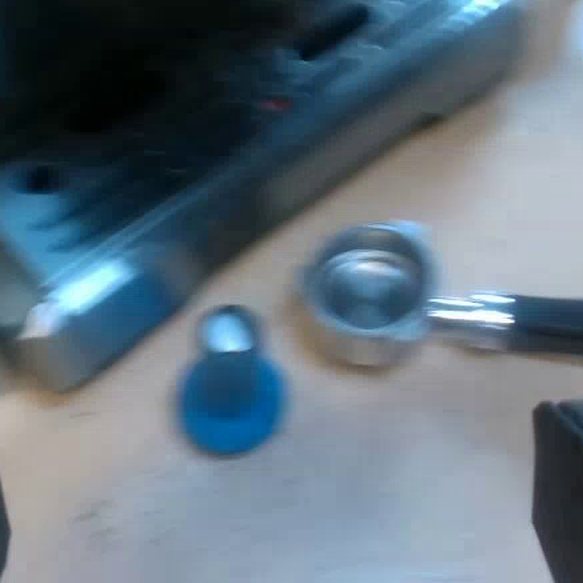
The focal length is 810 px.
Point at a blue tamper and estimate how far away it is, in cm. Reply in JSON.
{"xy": [230, 386], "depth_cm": 31.5}
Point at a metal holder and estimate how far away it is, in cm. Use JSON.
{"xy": [374, 292], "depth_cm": 38.1}
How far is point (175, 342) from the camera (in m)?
0.380
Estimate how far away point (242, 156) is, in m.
0.371
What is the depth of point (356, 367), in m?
0.370
